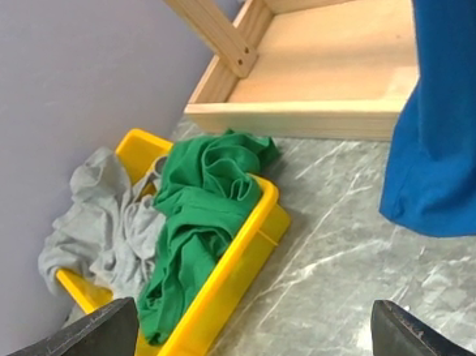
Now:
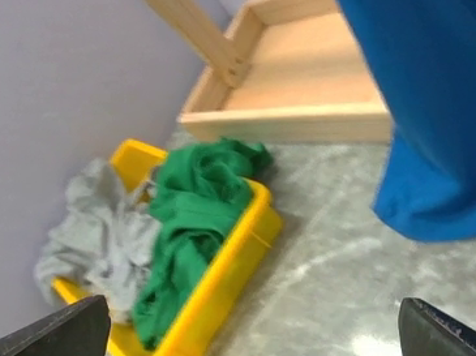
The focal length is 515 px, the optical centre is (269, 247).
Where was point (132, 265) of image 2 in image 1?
[136, 258]
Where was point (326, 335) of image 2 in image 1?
[332, 337]
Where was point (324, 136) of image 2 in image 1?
[333, 132]
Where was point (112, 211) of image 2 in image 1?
[117, 203]
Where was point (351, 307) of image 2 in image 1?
[358, 309]
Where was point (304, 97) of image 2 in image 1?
[313, 90]
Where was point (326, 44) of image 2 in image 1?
[336, 37]
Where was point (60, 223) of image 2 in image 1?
[64, 213]
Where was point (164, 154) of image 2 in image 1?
[170, 145]
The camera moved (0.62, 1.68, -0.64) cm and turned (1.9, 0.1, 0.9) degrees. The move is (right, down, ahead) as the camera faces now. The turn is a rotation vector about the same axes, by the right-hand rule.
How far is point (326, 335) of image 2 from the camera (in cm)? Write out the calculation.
Match in image 1: (332, 337)
Lens distortion: small
With the camera's turn undone = (332, 337) rotated by (-1.9, -0.1, -0.9) degrees = (333, 354)
Shift in y = 354 - 335 = 19 px
Pixels from centre = 354 - 247 = 107 px
Depth = (focal length · move down - pixels from centre · move ahead) / shift = (515 · 1.68 - 107 · (-0.64)) / 19 = (865.2 - (-68.48)) / 19 = 933.68 / 19 = 49.1 cm
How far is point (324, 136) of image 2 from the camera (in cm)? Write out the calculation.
Match in image 1: (333, 132)
Lens distortion: small
With the camera's turn undone = (333, 132) rotated by (-1.9, -0.1, -0.9) degrees = (330, 149)
Shift in y = 149 - 136 = 13 px
Pixels from centre = 149 - 247 = -98 px
Depth = (focal length · move down - pixels from centre · move ahead) / shift = (515 · 1.68 - (-98) · (-0.64)) / 13 = (865.2 - 62.72) / 13 = 802.48 / 13 = 61.7 cm
